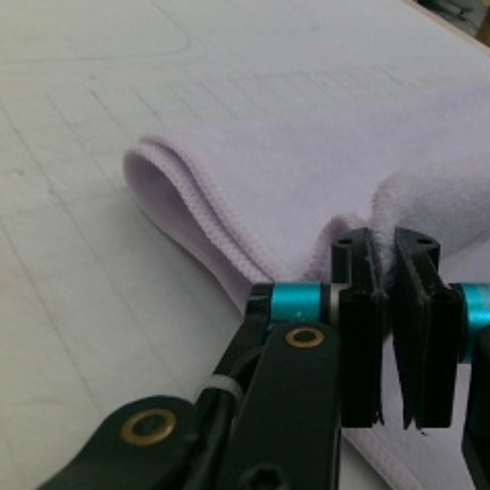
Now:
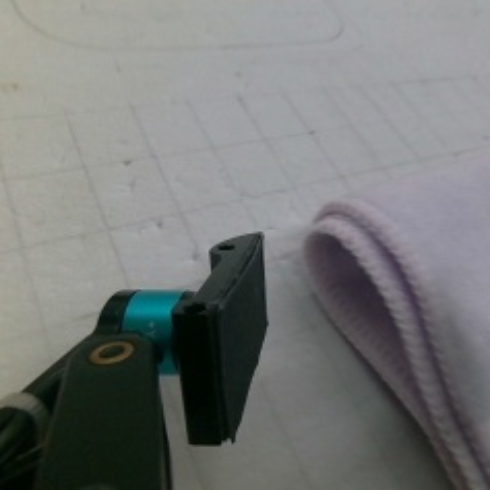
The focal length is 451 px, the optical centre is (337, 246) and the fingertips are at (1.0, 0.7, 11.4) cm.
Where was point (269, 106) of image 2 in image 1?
[119, 97]
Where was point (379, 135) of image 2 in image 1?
[214, 113]
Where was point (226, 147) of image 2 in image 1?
[80, 125]
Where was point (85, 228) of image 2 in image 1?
out of view
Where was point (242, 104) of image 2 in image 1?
[96, 96]
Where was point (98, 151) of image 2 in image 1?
out of view
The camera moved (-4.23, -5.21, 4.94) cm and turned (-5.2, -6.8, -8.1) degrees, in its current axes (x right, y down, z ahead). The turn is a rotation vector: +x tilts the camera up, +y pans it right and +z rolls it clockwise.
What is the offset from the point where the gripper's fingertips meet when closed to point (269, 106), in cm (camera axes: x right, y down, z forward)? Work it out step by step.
Match in image 1: (119, 97)
Lens distortion: small
Without the rotation = (119, 97) rotated by (5.2, 6.8, 8.1) degrees = (200, 33)
Parallax in y = 33 − 106 = -73 px
Pixels from centre = 33 − 246 = -213 px
Depth = (focal length × move down − pixels from centre × move ahead) / parallax = (451 × (-5.21) − (-213) × 4.94) / (-73) = (-2349.71 − (-1052.22)) / (-73) = -1297.49 / (-73) = 17.8 cm
Right of the camera = (x − centre x) × depth / focal length = (269 − 337) × 17.8 / 451 = -2.7 cm
Down from the camera = (y − centre y) × depth / focal length = (106 − 246) × 17.8 / 451 = -5.5 cm
Offset = (right, down, depth) − fingertips = (-2.7, -5.5, 17.8) − (1.0, 0.7, 11.4) = (-3.7, -6.2, 6.4) cm
Would closing now pinch that exact spot? no
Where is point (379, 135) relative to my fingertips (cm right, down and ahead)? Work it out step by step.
Match in image 1: (214, 113)
Lens distortion: small
Without the rotation = (214, 113) rotated by (5.2, 6.8, 8.1) degrees = (290, 58)
Parallax in x = 290 − 379 = -89 px
Pixels from centre = 290 − 337 = -47 px
Depth = (focal length × move right − pixels from centre × move ahead) / parallax = (451 × (-4.23) − (-47) × 4.94) / (-89) = (-1907.73 − (-232.18)) / (-89) = -1675.55 / (-89) = 18.8 cm
Right of the camera = (x − centre x) × depth / focal length = (379 − 337) × 18.8 / 451 = 1.8 cm
Down from the camera = (y − centre y) × depth / focal length = (135 − 246) × 18.8 / 451 = -4.6 cm
Offset = (right, down, depth) − fingertips = (1.8, -4.6, 18.8) − (1.0, 0.7, 11.4) = (0.8, -5.3, 7.4) cm
Would closing now pinch that exact spot? no
